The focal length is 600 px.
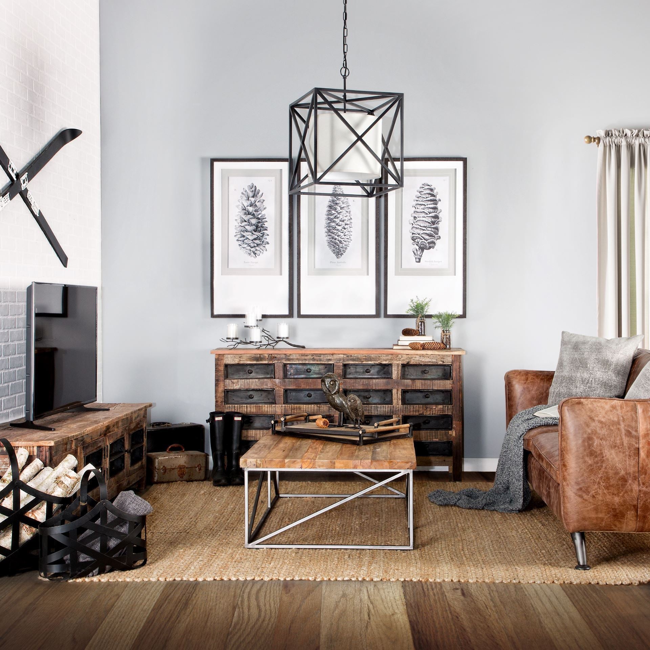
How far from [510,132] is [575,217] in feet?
2.44

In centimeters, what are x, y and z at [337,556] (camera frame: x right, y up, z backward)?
(5, -99, -260)

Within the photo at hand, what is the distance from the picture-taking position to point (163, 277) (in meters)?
4.28

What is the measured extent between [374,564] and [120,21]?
393 cm

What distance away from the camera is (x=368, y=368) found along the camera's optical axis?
388cm

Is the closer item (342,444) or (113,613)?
(113,613)

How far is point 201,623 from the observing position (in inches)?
80.7

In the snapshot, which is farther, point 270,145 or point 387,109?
point 270,145

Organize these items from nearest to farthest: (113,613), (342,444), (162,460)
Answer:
(113,613)
(342,444)
(162,460)

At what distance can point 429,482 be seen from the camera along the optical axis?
382 cm

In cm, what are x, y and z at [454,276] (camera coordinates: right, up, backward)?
(90, 34, -419)

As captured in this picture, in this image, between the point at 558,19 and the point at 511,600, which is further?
the point at 558,19

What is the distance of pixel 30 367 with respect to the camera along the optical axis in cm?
282

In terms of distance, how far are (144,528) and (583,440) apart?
73.8 inches

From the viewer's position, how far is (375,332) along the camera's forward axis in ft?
13.9

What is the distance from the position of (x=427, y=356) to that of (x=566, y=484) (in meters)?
1.50

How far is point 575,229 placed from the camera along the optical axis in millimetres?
4180

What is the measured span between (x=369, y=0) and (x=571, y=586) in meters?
3.81

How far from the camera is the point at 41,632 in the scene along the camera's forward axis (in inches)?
78.3

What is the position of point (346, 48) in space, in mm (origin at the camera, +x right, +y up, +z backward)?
(150, 1924, -4215)

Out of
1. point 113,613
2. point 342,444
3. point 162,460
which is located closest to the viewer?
point 113,613

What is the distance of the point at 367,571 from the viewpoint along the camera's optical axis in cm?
244

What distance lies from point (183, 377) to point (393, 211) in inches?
74.3
